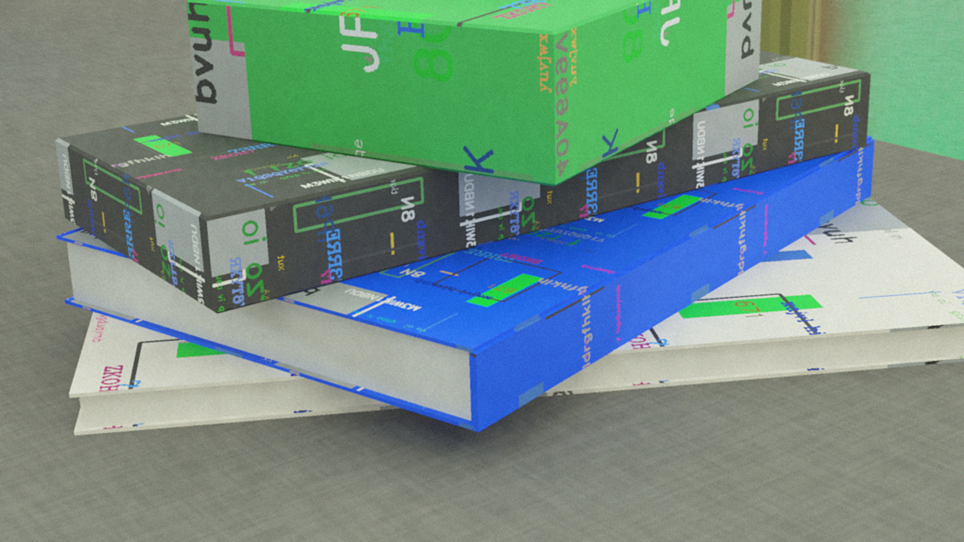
<question>Estimate depth: the surface at <292, 487>. Report lengths in inches. Use a full sentence.</question>
<answer>The camera is separated from the surface at <292, 487> by 13.0 inches.</answer>
<question>which is deeper the surface at <46, 249> or the surface at <625, 60>
Use a full sentence.</question>
<answer>Looking at the surface at <46, 249> and the surface at <625, 60>, the one further back is the surface at <46, 249>.</answer>
<question>distance the surface at <52, 147> and the surface at <625, 60>
Report lengths in inches. Use a full sentence.</question>
<answer>The actual distance between the surface at <52, 147> and the surface at <625, 60> is close to 12.6 inches.</answer>
<question>How far does the surface at <110, 85> sit from the surface at <384, 307>? Report lengths in inches. Use a full sentence.</question>
<answer>Measured in 3D, the distance from the surface at <384, 307> to the surface at <110, 85> is 16.5 inches.</answer>
<question>Can you see whether the surface at <110, 85> or the surface at <384, 307> is farther from the camera? Use a full sentence.</question>
<answer>Measured from the camera, the farther of the surface at <110, 85> and the surface at <384, 307> is the surface at <110, 85>.</answer>
<question>Along the viewing direction, how far away is the surface at <52, 147>? Report lengths in inches. Use a full sentence.</question>
<answer>The surface at <52, 147> appears at a camera distance of 24.2 inches.</answer>
